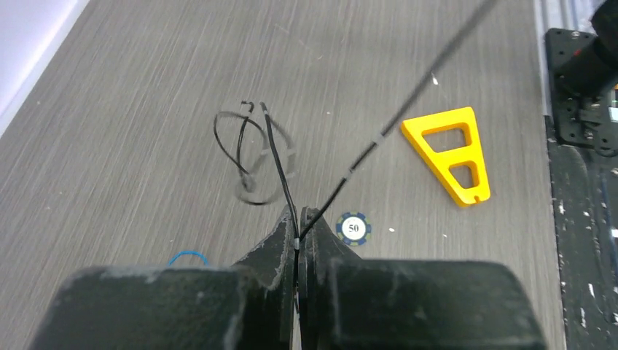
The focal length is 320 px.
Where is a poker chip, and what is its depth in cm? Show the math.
Pixel: (353, 222)
Edges: (336, 228), (371, 228)
Span in the image = 371 - 336 = 35 px
Real span ≈ 4.1 cm
Distance from the camera = focal length * real span / span in the image = 320 * 4.1 / 35 = 37.5 cm
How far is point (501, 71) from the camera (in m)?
0.46
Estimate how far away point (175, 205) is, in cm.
37.5
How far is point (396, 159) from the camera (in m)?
0.40
